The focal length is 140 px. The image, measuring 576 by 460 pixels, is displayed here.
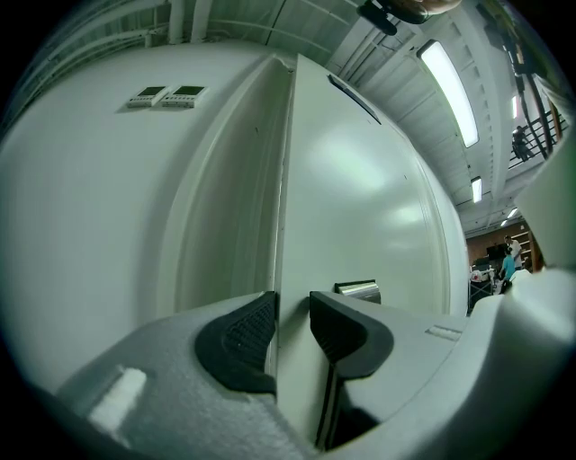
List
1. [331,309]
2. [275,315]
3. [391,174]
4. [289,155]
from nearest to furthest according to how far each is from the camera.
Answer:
[331,309] → [275,315] → [289,155] → [391,174]

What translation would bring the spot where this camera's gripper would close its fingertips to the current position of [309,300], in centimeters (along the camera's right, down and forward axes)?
(0.9, 1.2, 0.2)

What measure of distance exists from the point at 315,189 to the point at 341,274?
9.3cm

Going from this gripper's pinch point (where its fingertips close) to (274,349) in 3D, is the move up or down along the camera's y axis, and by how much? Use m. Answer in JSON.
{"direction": "down", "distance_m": 0.056}

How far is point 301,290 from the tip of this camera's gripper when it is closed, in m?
0.004

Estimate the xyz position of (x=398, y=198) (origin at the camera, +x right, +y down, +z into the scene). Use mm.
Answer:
(226, -62, 237)

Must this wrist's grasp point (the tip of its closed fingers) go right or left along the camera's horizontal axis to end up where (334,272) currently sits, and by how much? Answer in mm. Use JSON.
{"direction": "right", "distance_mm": 36}

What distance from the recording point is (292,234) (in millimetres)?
114

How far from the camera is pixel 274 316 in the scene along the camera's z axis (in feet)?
0.337

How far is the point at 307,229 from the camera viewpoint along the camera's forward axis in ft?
0.411

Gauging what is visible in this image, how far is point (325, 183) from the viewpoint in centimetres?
14.5

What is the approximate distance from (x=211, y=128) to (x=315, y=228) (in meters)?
0.238

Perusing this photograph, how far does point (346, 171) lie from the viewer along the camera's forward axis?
0.165 m

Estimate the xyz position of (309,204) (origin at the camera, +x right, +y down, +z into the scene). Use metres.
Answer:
(0.019, -0.023, 0.131)

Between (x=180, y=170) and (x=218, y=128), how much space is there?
104mm

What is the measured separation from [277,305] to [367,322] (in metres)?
0.072

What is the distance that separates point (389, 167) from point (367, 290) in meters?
0.290

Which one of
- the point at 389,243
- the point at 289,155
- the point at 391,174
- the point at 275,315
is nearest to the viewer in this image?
the point at 275,315

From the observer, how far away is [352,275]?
0.135 metres

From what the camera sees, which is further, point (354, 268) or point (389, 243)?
point (389, 243)

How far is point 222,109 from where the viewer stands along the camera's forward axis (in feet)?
0.647

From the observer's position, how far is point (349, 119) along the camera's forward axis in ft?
0.790

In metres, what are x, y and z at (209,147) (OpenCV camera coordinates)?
(-0.123, -0.123, 0.172)

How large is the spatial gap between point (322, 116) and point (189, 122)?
0.750ft

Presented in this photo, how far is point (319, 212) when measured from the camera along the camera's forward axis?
134 millimetres

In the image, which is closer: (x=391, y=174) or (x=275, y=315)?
(x=275, y=315)

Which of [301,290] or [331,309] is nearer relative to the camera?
[331,309]
